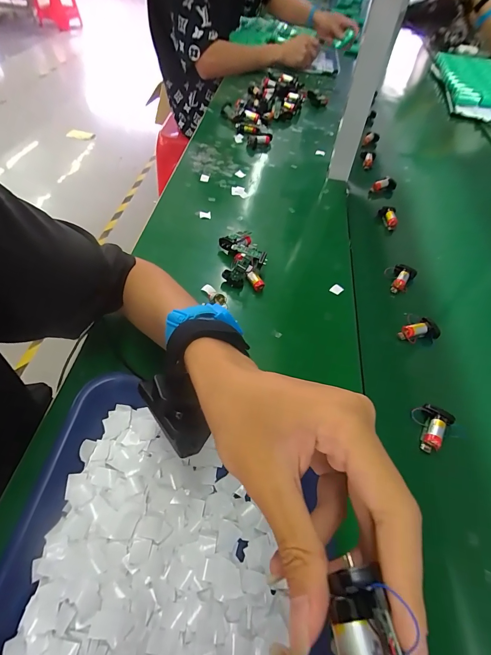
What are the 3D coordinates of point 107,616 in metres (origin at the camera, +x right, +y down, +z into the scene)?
(-0.103, 0.216, 0.244)

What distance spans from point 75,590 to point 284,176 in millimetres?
692

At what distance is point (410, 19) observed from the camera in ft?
5.788

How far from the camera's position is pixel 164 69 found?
44.11 inches

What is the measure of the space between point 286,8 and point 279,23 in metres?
0.106

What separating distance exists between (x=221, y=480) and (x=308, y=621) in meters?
0.205

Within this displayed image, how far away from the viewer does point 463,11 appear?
158.3cm

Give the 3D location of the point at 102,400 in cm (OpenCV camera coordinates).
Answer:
(-14.6, 7.4, 33.2)

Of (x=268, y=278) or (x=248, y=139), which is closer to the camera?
(x=268, y=278)

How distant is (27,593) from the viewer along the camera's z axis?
24.1 cm

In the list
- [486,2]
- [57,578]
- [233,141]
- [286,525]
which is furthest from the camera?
[486,2]

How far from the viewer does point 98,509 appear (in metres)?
0.280

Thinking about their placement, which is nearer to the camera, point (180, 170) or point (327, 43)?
point (180, 170)

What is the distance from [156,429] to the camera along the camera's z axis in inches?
13.02

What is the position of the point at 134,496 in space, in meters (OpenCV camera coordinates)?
(-0.099, 0.150, 0.290)

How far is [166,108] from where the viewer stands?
6.284 ft

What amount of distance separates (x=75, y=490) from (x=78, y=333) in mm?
171

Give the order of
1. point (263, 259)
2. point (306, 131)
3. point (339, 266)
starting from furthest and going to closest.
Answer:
1. point (306, 131)
2. point (339, 266)
3. point (263, 259)

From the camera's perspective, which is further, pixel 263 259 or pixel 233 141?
pixel 233 141

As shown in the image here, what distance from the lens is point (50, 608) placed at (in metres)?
0.240

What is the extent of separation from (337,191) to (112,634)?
0.704 metres

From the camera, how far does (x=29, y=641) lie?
0.757ft

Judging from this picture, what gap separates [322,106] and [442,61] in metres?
0.824
